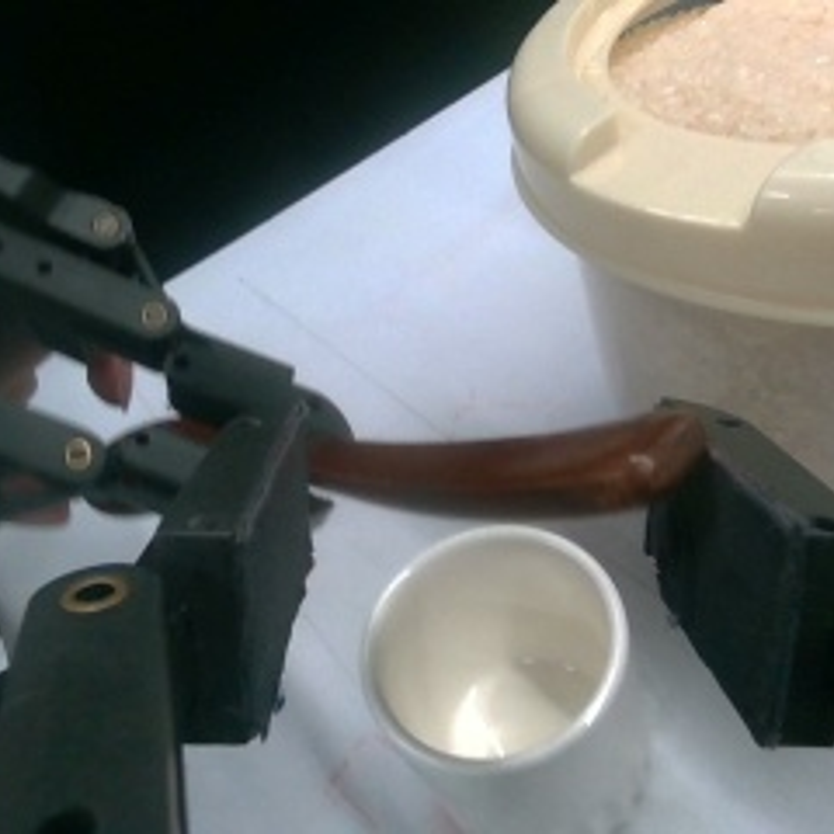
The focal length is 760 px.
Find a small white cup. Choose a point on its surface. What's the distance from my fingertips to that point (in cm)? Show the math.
Where the fingertips would meet: at (471, 460), depth ≈ 11.2 cm
Small white cup: at (509, 710), depth ≈ 22.5 cm
Forward = object depth - fingertip depth = 22.5 - 11.2 = 11.3 cm
Right of the fingertips ≈ 2.0 cm
Down from the fingertips ≈ 8.1 cm
Total distance = √(forward² + right² + down²) = √(11.3² + 2.0² + 8.1²) = 14.0 cm
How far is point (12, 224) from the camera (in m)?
0.156
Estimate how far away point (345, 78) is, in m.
1.144
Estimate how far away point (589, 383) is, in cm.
32.2
